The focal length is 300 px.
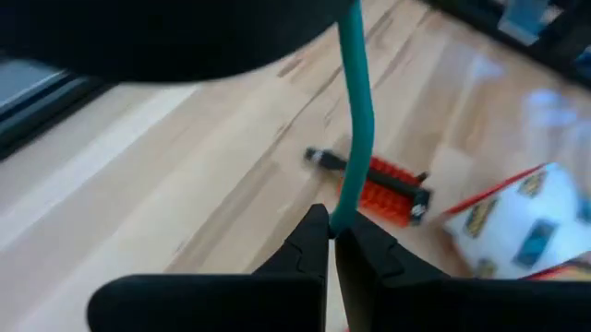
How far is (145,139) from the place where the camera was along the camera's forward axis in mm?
238

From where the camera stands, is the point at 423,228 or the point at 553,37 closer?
the point at 423,228

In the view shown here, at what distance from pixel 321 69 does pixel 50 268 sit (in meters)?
0.280

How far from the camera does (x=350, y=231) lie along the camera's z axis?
0.268 feet

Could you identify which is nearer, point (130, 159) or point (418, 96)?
point (130, 159)

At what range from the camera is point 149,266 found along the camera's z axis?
0.196 meters

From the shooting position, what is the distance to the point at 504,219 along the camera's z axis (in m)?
0.179

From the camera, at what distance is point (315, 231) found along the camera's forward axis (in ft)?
0.261

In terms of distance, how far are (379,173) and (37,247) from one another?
0.242 m

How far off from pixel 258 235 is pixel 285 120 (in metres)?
0.111

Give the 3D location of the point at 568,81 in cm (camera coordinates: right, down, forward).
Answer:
(36.7, -11.9, 40.2)

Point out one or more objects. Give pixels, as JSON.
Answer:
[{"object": "green cord", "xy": [339, 214]}]

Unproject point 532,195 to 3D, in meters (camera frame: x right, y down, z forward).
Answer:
(0.139, 0.015, 0.176)

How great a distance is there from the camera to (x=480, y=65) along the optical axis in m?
0.383

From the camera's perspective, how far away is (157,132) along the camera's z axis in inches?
9.59

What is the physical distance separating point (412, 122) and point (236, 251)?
0.216m

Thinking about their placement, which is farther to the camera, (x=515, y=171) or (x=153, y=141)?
(x=515, y=171)

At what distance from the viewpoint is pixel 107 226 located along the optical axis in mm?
203
